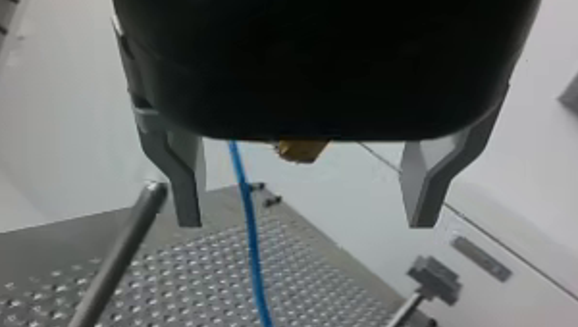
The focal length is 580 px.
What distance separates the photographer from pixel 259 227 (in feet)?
2.186

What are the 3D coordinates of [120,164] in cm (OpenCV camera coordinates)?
(-43.0, 0.2, 147.7)

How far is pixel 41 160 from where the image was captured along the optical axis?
62.76 inches

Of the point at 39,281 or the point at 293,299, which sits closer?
the point at 39,281

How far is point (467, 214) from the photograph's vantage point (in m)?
1.129

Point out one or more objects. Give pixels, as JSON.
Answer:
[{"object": "blue cable", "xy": [253, 264]}]

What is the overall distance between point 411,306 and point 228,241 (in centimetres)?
19.2

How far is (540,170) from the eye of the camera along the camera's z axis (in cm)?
130.7

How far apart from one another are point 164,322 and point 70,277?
77mm

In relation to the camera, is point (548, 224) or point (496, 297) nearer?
point (496, 297)

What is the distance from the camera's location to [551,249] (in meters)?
1.245

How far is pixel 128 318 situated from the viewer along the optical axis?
1.369 feet

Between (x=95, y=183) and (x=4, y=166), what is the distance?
0.340 m

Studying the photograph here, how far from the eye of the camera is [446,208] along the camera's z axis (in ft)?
3.725

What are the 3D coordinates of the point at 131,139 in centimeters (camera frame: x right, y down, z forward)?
(-39.3, -6.0, 145.2)

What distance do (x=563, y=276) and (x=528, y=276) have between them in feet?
0.257

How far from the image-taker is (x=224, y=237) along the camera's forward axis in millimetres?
600

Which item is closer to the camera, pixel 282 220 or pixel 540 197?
pixel 282 220
